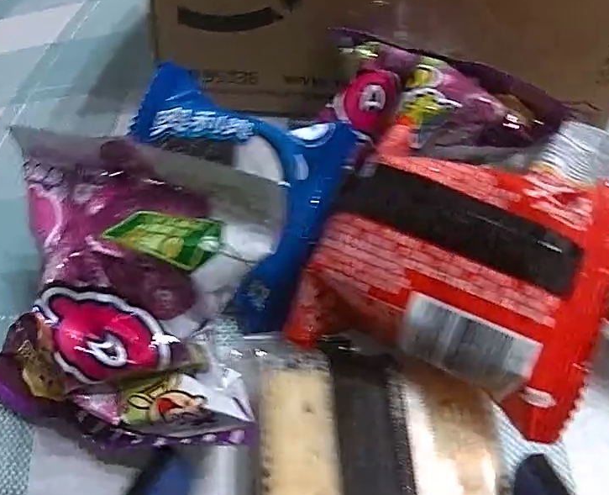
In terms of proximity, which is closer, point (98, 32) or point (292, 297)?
point (292, 297)

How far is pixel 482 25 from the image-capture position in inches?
7.10

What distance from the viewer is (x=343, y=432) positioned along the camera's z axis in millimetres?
110

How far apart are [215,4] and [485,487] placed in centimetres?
18.5

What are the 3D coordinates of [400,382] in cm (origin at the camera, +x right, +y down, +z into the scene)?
(2.3, 3.2, 11.8)

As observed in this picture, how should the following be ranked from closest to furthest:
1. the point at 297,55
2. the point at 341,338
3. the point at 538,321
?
the point at 538,321 < the point at 341,338 < the point at 297,55

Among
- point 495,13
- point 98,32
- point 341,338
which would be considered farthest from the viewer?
point 98,32

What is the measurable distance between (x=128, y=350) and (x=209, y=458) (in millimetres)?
41

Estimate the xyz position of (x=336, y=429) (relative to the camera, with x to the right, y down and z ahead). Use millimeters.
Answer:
(7, 41, 111)

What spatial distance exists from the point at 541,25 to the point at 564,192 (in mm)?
107

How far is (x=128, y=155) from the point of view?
11.0 cm

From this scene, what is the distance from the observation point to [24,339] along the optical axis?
0.126 metres

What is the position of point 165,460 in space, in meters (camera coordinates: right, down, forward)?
(-0.030, 0.043, 0.098)

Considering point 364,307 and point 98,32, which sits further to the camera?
point 98,32

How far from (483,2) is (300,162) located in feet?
0.338

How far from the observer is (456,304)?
0.104 m

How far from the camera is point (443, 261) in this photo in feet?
0.349

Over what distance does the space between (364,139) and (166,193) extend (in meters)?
0.074

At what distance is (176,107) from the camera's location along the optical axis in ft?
0.502

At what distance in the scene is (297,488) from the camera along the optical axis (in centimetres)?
10.2

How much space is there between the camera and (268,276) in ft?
0.449

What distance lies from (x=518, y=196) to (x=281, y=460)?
0.078 m

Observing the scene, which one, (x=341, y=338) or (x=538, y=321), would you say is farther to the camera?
(x=341, y=338)
